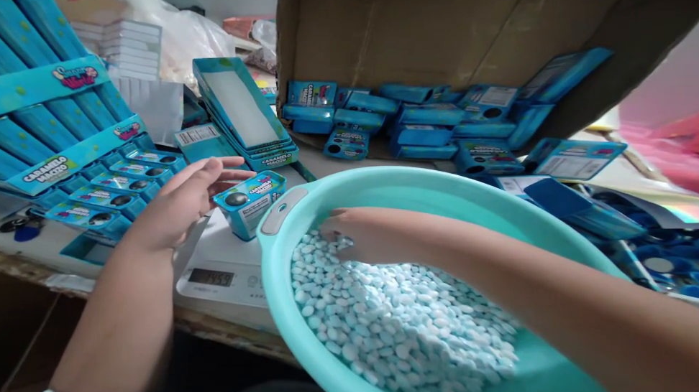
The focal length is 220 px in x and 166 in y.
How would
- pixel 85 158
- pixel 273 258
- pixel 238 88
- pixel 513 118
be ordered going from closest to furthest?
pixel 273 258 → pixel 85 158 → pixel 238 88 → pixel 513 118

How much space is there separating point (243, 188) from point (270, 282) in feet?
0.422

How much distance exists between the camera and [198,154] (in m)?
0.354

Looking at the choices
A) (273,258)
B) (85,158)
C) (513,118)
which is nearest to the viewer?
(273,258)

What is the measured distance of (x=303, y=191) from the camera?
9.88 inches

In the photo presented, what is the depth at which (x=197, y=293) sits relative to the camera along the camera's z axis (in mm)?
216

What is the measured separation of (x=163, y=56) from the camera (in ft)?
1.443

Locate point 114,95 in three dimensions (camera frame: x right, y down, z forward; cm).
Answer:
(-32.3, -19.2, 24.7)

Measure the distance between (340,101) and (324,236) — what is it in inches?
16.32

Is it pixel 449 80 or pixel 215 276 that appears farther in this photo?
pixel 449 80

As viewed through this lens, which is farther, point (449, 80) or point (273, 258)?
point (449, 80)

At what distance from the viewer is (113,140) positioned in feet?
0.846

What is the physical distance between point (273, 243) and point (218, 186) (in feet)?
0.410

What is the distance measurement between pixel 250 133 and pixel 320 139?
0.152 meters

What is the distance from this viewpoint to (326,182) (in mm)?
267

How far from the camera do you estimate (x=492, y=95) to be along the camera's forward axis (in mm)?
509

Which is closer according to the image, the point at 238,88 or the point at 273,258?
the point at 273,258

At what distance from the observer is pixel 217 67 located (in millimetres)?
368

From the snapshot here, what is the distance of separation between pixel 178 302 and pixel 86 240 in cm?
17.1

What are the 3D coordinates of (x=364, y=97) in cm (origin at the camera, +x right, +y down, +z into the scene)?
(2.2, -24.6, 47.0)

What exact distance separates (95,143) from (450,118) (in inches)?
22.18

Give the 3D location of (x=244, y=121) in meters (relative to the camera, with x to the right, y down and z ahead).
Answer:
(-0.195, -0.188, 0.398)

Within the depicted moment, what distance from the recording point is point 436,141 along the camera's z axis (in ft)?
1.555
